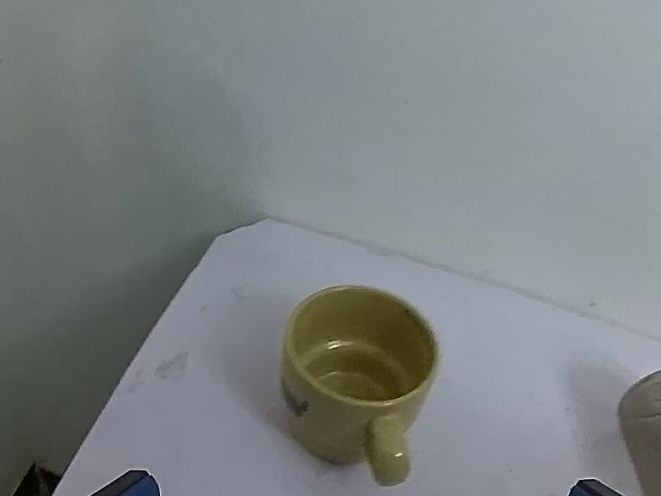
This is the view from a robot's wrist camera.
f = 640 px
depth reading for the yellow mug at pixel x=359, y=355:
41 centimetres
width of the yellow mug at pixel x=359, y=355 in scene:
8 centimetres
